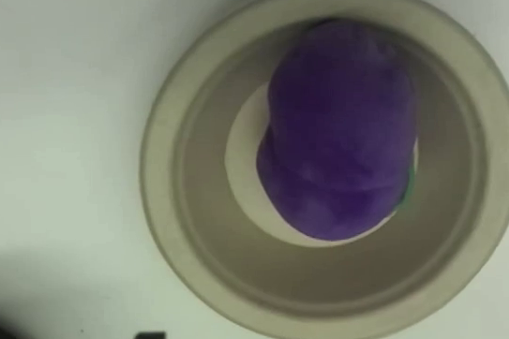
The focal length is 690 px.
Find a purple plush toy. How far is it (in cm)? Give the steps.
Pixel: (354, 164)
Endpoints: (322, 238), (358, 23)
Size in the image = √((358 − 322)² + (238 − 23)²) = 218 px
Actual size ≈ 8.4 cm
Distance = focal length × actual size ÷ size in the image = 690 × 8.4 ÷ 218 = 26.6 cm
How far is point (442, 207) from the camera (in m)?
0.310
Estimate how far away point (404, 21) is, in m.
0.264
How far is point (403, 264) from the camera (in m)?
0.314
